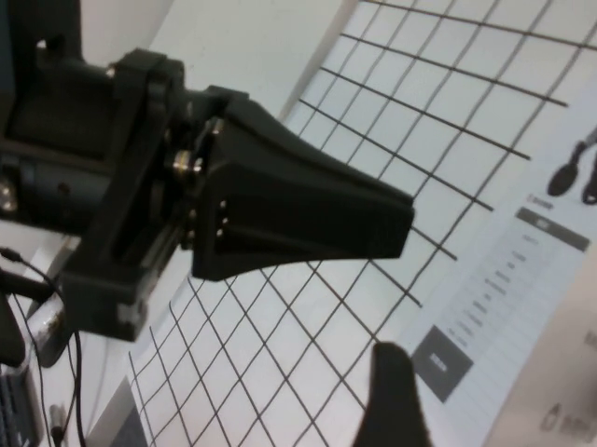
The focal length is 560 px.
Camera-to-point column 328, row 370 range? Looks like 40.9 cm.
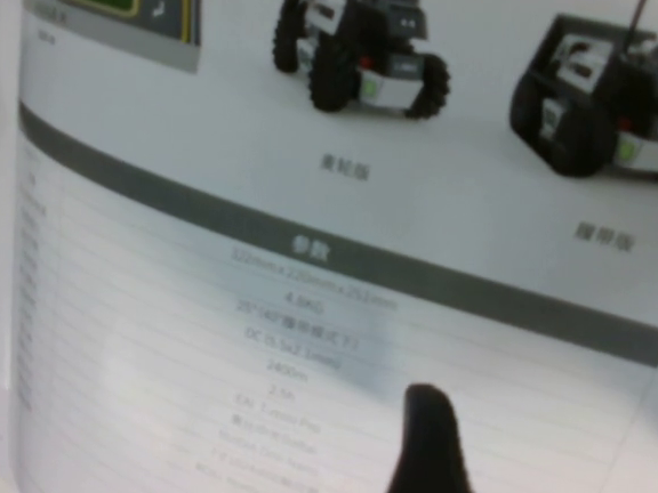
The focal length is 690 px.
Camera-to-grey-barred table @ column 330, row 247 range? Looks like 13.0 cm.
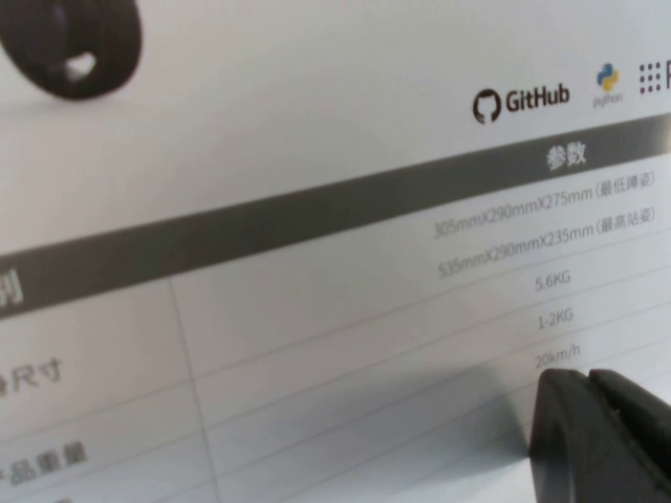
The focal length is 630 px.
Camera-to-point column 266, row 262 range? Looks like 9.7 cm.
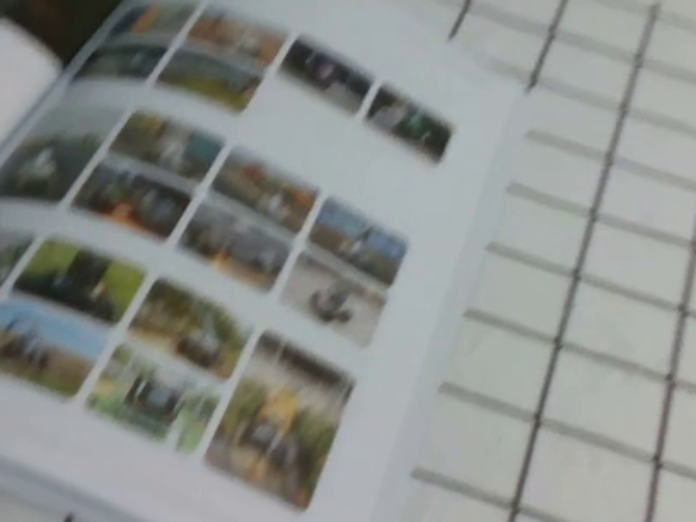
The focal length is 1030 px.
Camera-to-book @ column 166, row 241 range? Looks like 39.3 cm.
